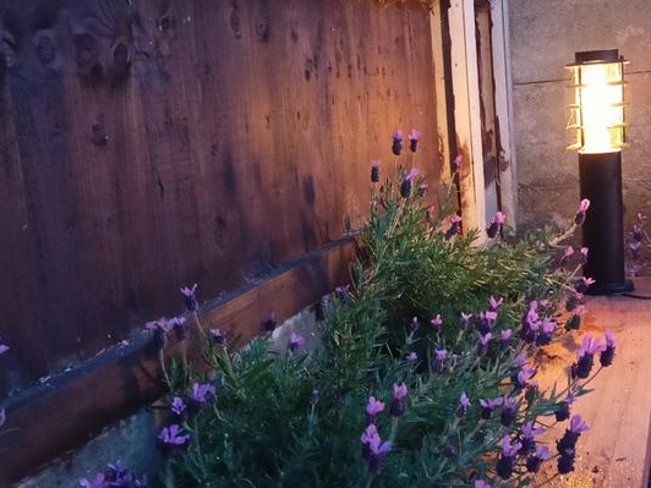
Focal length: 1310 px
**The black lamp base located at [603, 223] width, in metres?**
0.081 m

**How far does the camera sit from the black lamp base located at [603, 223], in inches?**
99.9 in

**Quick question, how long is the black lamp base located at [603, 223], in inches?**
10.9 in

